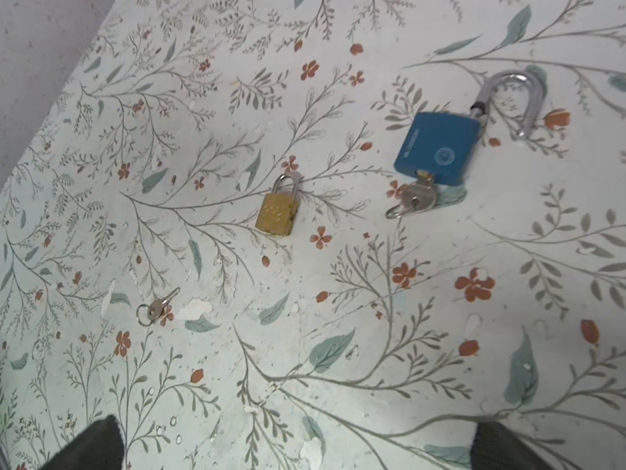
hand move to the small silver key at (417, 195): 7.0 cm right / 1.1 cm up / 13.4 cm forward
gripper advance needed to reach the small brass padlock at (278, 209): 16.7 cm
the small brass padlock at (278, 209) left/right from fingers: 1.1 cm left
